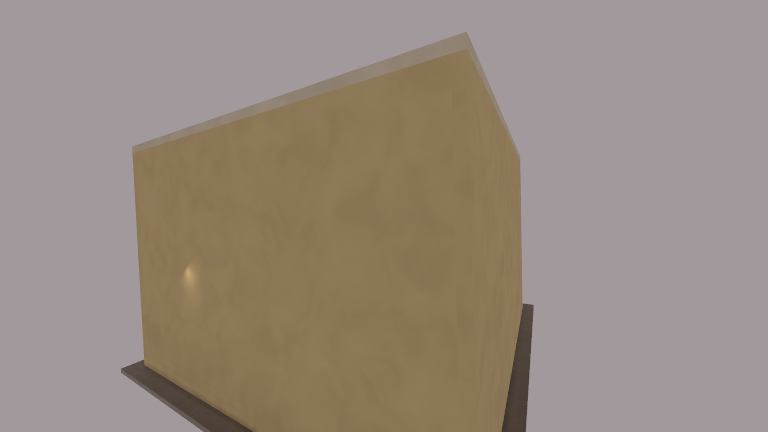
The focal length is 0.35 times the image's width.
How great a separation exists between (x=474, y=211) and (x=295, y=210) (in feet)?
3.988

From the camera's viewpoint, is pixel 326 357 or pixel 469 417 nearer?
pixel 469 417

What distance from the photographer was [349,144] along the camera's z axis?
1673 millimetres

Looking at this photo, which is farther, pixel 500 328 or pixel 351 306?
pixel 500 328

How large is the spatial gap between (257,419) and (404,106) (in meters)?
2.673

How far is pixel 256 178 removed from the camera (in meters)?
2.133

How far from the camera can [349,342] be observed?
1.736 meters

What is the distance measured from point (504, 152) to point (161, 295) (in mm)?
3979

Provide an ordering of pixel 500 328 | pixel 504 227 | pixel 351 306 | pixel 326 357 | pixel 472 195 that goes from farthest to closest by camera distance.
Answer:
pixel 504 227, pixel 500 328, pixel 326 357, pixel 351 306, pixel 472 195

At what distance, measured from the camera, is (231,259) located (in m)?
2.345

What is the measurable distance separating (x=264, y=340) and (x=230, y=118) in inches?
72.34

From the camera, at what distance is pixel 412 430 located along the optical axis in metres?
1.536

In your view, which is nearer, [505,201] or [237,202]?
[237,202]

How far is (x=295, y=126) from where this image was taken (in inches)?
74.71

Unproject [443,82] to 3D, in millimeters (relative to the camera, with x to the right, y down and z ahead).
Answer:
(299, -672, 1369)

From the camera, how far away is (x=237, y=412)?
7.854 ft

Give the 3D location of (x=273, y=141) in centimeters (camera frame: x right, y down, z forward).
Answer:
(-81.9, -55.2, 201.7)

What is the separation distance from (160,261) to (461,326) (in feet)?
10.875

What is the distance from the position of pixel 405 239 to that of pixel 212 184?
6.396 ft

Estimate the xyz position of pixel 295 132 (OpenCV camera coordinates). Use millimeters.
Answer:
(-618, -583, 1900)

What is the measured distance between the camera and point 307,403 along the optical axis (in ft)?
6.398

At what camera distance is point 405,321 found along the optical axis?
1.530m

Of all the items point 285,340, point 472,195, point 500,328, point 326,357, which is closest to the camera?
point 472,195
